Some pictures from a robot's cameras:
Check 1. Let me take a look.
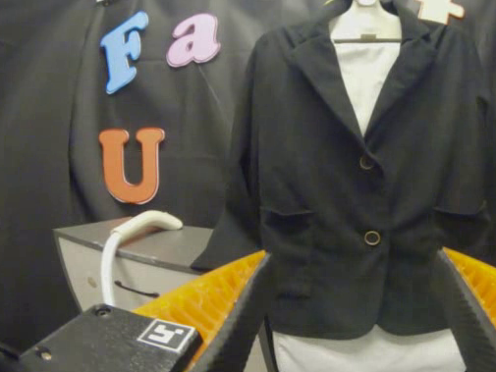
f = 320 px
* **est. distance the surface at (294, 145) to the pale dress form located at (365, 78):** 17.1 centimetres.
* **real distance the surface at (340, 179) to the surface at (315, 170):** 3.9 centimetres.
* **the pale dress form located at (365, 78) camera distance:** 45.3 centimetres.
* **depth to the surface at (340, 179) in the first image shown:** 44.0 centimetres.
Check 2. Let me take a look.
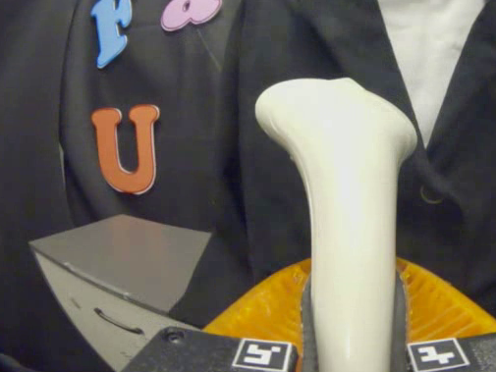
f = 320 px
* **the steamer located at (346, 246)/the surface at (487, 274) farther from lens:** The surface at (487, 274).
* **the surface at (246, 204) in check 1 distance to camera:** 54.3 centimetres.
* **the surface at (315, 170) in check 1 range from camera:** 45.3 centimetres.
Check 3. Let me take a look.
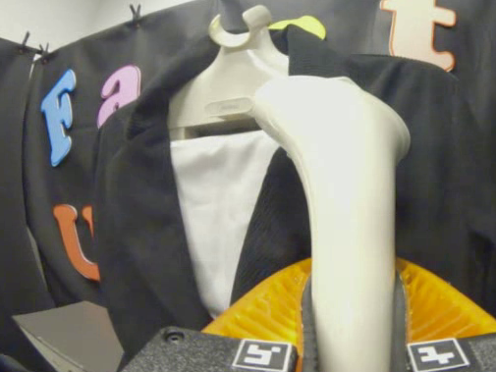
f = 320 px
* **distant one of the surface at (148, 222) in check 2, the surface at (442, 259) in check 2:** The surface at (148, 222) in check 2.
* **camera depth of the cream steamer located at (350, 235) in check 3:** 10.9 centimetres.
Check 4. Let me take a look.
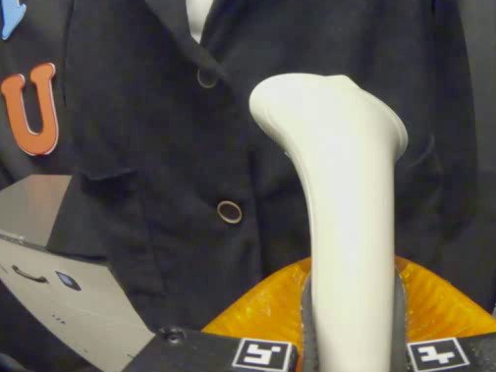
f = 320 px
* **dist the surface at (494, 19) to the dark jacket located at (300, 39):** 64.1 centimetres.
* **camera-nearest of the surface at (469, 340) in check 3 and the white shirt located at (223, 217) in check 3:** The surface at (469, 340) in check 3.
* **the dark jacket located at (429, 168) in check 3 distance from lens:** 18.9 centimetres.
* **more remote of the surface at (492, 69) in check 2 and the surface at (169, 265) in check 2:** The surface at (169, 265) in check 2.
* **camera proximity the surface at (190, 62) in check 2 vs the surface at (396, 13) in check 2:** The surface at (396, 13) in check 2.
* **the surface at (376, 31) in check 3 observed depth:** 63.0 centimetres.
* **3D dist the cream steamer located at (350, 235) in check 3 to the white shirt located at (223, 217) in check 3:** 16.1 centimetres.
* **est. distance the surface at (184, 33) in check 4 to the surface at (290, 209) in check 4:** 19.2 centimetres.
